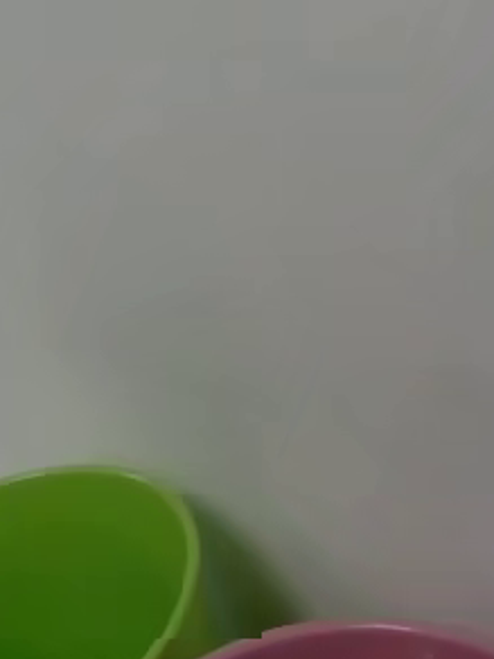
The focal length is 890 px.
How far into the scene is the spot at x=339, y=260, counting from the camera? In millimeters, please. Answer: about 256 millimeters
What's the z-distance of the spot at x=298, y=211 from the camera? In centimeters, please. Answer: about 25.7 centimeters
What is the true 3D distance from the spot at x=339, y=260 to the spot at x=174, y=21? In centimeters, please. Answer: about 8.6 centimeters
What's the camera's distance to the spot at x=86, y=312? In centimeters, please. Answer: about 36.8 centimeters
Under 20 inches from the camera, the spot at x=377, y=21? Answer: yes
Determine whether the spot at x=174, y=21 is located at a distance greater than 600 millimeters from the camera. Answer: no
